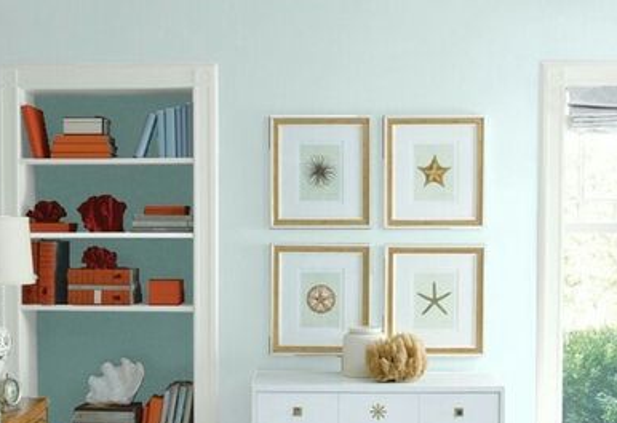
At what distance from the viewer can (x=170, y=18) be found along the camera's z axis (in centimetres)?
477

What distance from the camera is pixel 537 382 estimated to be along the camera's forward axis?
475cm

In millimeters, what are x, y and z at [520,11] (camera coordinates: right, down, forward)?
(924, -871, 4791)

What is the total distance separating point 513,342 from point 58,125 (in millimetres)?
2386

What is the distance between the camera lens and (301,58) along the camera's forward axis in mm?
4781

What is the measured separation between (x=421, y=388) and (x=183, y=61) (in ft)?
5.84

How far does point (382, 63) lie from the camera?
4.78 metres

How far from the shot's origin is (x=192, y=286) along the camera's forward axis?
16.5 ft

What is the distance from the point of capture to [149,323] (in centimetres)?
509

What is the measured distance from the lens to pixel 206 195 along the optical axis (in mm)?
4706

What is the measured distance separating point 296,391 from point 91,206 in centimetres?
128

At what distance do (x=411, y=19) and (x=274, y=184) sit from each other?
944 mm

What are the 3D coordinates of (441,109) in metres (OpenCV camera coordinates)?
(0.59, -0.45, 4.78)

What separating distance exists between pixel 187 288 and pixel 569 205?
6.07ft

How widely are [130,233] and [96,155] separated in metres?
0.38

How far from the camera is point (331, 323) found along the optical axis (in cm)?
476

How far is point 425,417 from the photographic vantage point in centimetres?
431

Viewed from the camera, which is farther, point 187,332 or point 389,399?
point 187,332

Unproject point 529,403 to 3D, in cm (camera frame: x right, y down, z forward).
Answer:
(99, 86, 476)
